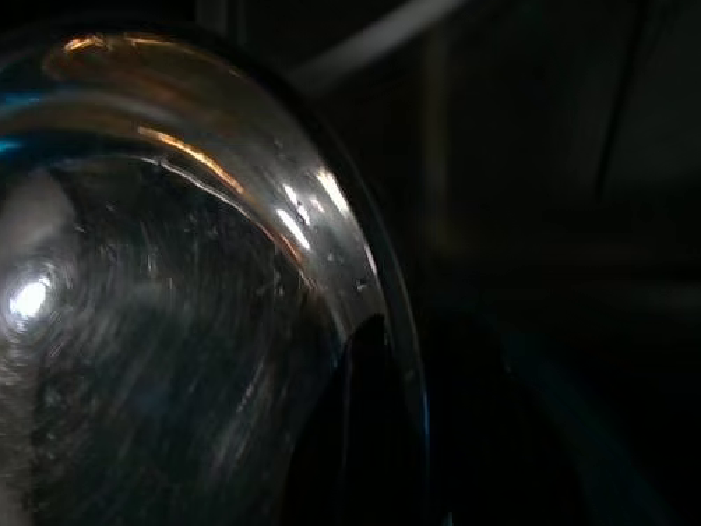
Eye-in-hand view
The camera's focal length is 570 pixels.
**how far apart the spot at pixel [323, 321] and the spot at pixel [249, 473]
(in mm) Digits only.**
40

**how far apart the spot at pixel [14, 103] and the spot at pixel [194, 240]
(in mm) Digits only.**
55

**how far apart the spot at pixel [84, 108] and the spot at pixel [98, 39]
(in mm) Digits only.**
21

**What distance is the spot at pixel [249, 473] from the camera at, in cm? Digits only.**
12.9

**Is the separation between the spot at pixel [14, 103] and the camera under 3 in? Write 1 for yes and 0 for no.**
0

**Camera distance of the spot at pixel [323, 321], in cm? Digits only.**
12.1

